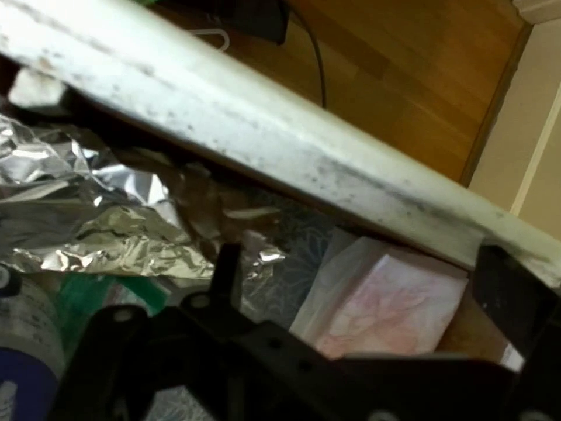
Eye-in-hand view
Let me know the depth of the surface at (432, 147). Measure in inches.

45.0 in

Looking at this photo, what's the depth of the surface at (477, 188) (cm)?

117.2 cm

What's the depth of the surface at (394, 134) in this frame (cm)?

108.9 cm

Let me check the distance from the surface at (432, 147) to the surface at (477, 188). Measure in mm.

173 mm

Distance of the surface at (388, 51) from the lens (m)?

1.049 m

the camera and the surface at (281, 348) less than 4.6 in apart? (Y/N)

Y

